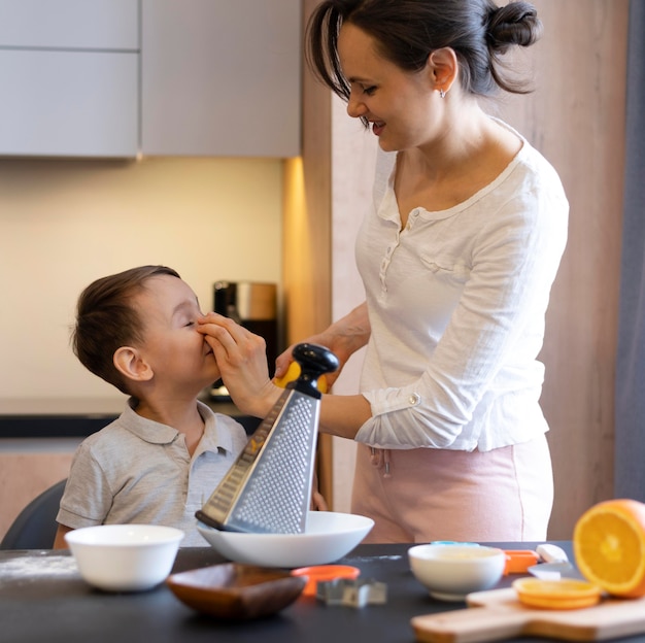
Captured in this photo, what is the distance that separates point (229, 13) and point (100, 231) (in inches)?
32.4

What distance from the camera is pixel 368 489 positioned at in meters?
1.56

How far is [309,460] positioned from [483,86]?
0.72 metres

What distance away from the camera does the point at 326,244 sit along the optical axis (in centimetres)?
244

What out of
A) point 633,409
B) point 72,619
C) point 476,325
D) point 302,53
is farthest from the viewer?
point 302,53

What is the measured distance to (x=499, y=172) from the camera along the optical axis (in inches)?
56.8

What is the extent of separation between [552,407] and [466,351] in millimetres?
1156

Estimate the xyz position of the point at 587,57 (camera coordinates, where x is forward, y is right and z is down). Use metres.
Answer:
(2.41, 0.62, -0.62)

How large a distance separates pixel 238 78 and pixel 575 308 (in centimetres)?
113

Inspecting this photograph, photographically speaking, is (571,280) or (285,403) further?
(571,280)

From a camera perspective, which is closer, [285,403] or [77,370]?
[285,403]

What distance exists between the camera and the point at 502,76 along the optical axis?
62.7 inches

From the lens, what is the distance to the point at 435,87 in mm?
1440

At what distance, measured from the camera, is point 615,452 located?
236cm

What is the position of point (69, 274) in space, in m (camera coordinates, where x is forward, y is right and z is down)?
(3.24, -0.79, -0.15)

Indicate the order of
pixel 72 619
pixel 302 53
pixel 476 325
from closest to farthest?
pixel 72 619 → pixel 476 325 → pixel 302 53

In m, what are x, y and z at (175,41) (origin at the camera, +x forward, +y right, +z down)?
(2.84, -0.40, -0.77)

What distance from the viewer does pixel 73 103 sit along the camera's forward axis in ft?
9.32

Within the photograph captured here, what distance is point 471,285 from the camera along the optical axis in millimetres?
1345

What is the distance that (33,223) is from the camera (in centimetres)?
321

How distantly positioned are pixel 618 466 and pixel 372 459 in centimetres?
100

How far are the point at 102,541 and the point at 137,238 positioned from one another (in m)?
2.34
